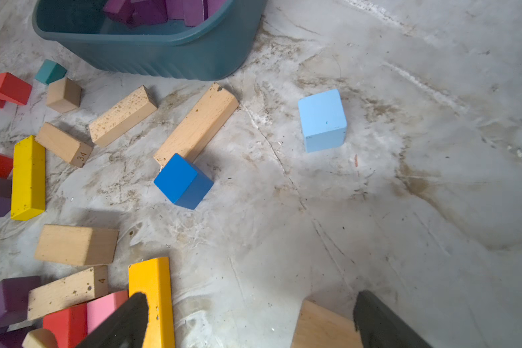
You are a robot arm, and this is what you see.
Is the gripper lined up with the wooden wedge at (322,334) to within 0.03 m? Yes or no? No
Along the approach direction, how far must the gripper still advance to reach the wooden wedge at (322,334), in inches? 0.5
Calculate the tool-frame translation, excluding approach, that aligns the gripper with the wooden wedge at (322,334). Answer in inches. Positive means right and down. [1.5, 1.6]
